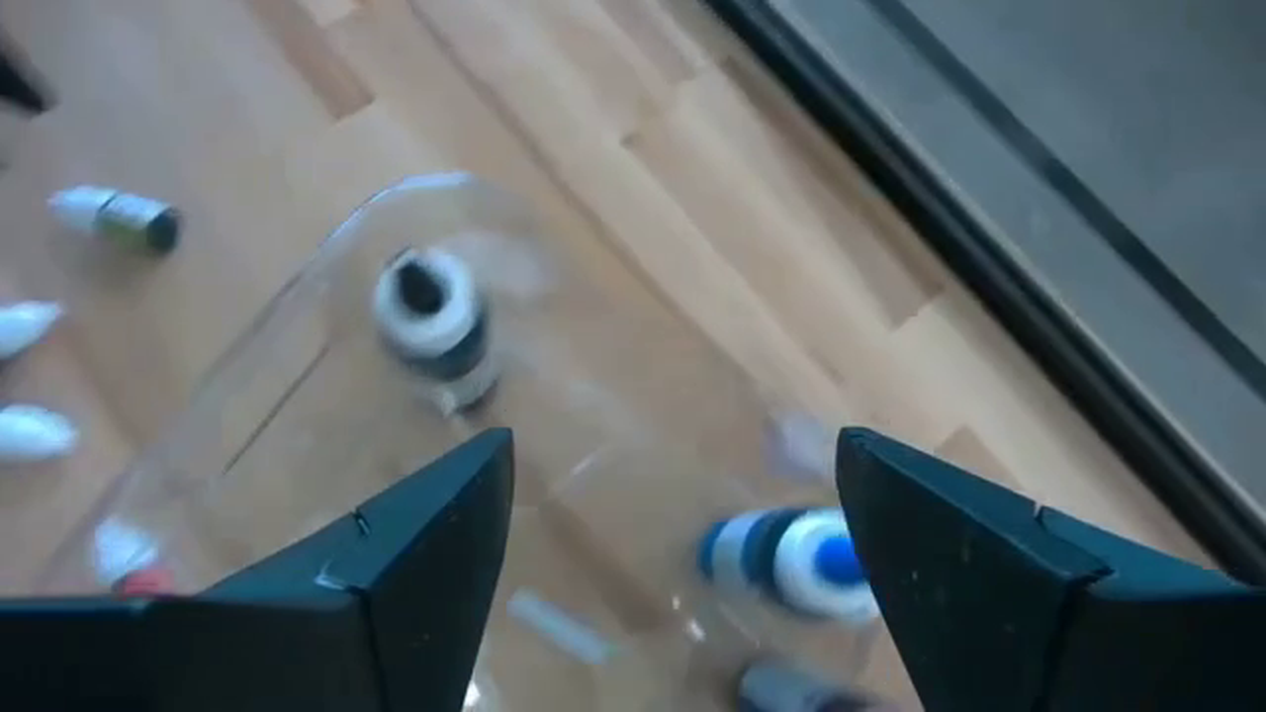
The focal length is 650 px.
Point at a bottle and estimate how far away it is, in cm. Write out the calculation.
Position in the image: (428, 299)
Opposite edges: (394, 351), (485, 303)
Size in the image = √((485 - 394)² + (351 - 303)²) = 103 px
Real size ≈ 3.1 cm
Depth = focal length × real size / size in the image = 650 × 3.1 / 103 = 19.6 cm
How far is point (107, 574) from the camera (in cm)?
22.9
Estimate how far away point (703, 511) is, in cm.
28.2
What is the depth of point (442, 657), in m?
0.076
